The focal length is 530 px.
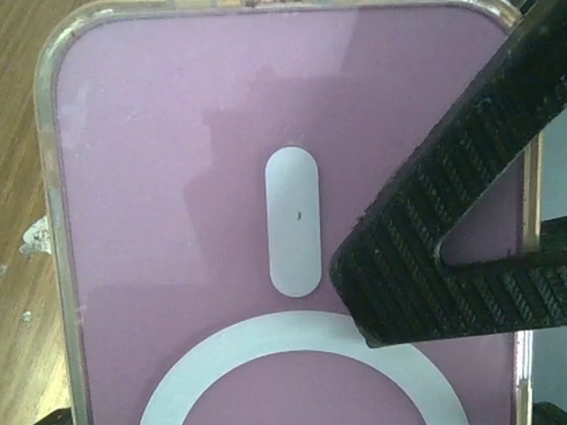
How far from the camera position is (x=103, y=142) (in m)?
0.082

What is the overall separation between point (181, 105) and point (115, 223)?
0.021m

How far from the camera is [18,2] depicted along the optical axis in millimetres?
185

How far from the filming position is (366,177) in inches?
3.17

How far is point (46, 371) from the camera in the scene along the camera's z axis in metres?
0.179

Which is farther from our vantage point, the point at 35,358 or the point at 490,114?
the point at 35,358

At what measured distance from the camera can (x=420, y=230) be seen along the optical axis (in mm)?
72

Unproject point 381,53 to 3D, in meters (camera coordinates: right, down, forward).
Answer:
(0.014, -0.023, 0.078)

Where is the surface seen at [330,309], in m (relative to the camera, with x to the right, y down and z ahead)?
(0.007, 0.015, 0.083)

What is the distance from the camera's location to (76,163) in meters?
0.082

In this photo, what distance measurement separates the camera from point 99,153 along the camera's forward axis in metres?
0.082

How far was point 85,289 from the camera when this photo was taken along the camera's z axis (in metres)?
0.084

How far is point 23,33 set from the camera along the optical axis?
18.5 cm

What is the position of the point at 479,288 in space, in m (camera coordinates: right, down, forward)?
(0.028, 0.011, 0.073)

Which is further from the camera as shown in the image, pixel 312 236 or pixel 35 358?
pixel 35 358

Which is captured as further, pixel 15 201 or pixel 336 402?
pixel 15 201

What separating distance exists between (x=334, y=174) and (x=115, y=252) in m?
0.036

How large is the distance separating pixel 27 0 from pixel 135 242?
14.4 centimetres

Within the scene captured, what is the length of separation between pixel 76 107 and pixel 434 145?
5.3cm
